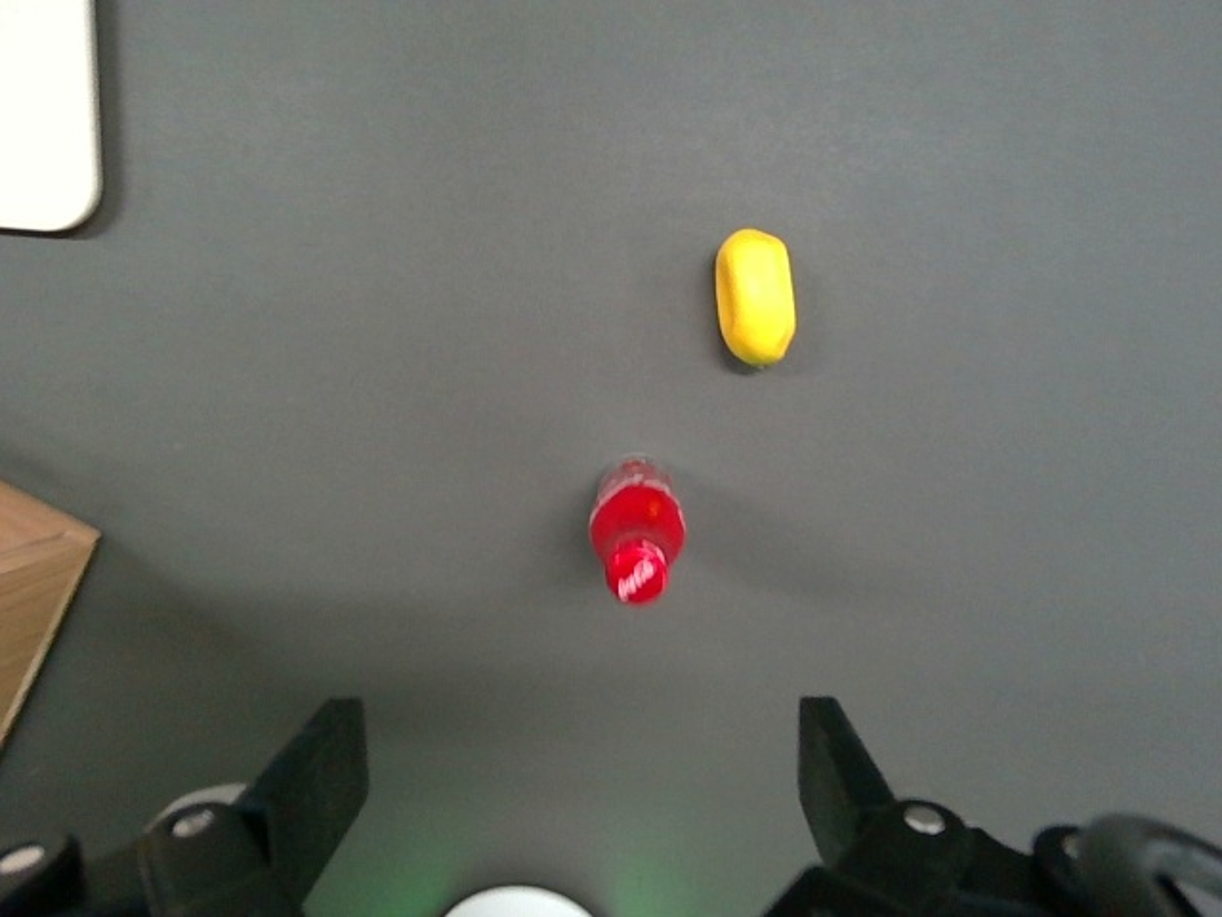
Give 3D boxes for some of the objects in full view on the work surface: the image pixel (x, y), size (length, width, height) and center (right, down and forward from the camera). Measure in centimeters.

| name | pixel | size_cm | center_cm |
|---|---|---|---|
| red bottle | [636, 518] | [4.5, 4.2, 19.0] | [1.5, 2.7, 40.9] |

